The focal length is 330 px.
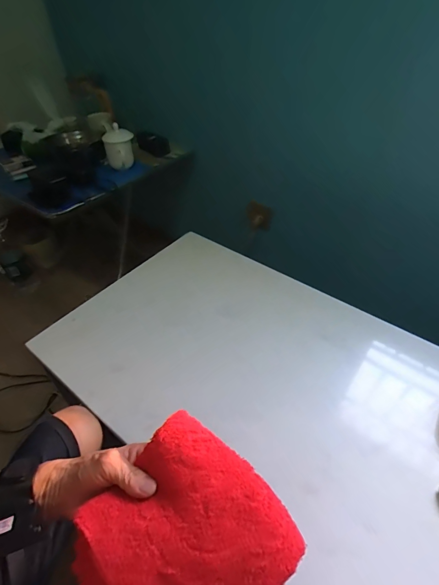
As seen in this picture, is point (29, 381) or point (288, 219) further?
point (288, 219)

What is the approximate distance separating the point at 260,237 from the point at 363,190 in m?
0.39

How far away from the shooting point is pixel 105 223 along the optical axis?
4.771 ft

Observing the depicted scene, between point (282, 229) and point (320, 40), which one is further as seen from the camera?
point (282, 229)

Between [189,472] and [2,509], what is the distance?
195 mm

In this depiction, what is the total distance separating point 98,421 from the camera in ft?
1.79

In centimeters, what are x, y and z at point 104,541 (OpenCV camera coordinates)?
(-10.6, 22.9, 30.7)

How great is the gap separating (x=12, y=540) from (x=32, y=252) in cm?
136.3

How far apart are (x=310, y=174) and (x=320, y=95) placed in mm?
237

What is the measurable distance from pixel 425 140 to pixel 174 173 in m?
0.81

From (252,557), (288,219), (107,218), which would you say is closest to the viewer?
(252,557)

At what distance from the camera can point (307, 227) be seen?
123.0cm

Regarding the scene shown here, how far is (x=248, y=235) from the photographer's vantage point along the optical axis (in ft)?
4.08

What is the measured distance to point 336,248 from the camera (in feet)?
4.16

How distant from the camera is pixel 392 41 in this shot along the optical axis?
831mm

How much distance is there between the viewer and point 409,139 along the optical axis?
1.04m

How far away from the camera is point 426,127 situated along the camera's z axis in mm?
1003

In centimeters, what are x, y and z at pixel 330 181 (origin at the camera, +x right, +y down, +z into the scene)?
(37.4, -37.7, 112.5)

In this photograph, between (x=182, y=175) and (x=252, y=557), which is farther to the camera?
(x=182, y=175)

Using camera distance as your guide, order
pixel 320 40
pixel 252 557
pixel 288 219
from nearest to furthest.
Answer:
pixel 252 557 < pixel 320 40 < pixel 288 219

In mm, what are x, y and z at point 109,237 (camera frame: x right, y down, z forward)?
(-500, -250, 1510)

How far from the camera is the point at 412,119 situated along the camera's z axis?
3.290 ft

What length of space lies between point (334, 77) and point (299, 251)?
573 mm
